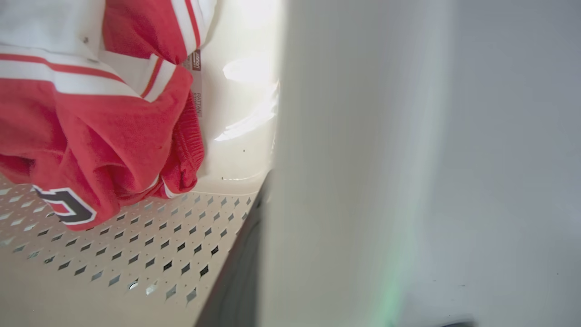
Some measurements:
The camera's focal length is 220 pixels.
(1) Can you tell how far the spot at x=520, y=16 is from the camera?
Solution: The spot at x=520, y=16 sits about 26.2cm away.
